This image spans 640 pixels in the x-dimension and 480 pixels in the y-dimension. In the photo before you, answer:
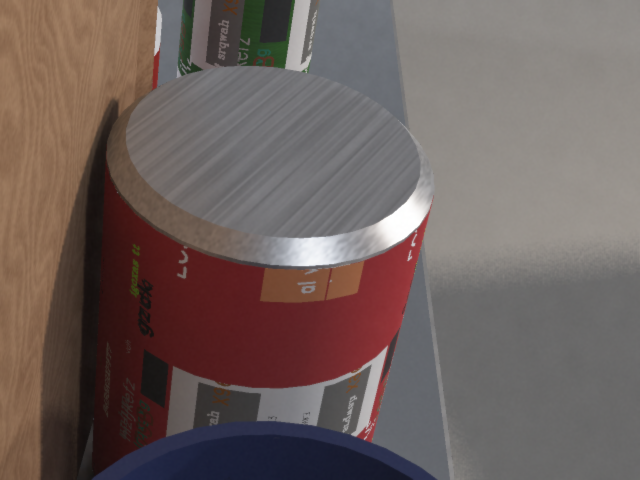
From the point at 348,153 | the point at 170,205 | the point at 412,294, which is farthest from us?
the point at 412,294

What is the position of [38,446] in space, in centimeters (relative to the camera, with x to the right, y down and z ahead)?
(-5.9, 4.3, 26.1)

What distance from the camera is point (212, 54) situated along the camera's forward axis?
1.483 feet

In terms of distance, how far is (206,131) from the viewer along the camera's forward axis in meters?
0.277

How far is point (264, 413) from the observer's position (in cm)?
27.8

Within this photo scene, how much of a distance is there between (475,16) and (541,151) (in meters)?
0.450

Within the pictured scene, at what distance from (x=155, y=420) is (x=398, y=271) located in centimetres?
6.7

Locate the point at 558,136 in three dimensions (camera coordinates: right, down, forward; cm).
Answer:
(40.6, -17.6, 211.5)

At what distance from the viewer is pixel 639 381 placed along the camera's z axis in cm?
166.4

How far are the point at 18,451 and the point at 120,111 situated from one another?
0.102 metres

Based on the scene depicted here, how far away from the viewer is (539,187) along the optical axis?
198.7 centimetres

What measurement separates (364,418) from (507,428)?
1.294 m

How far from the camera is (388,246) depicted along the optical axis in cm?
26.1

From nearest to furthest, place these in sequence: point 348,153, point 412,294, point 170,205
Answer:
point 170,205
point 348,153
point 412,294

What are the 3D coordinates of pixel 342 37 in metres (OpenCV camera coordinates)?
(0.010, -0.088, 0.543)

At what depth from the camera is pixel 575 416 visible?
1595mm

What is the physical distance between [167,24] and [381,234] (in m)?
0.295

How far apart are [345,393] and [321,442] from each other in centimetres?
8.0

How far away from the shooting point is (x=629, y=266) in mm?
1859

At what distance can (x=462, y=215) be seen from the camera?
6.227 feet

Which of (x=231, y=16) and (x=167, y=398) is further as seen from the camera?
(x=231, y=16)
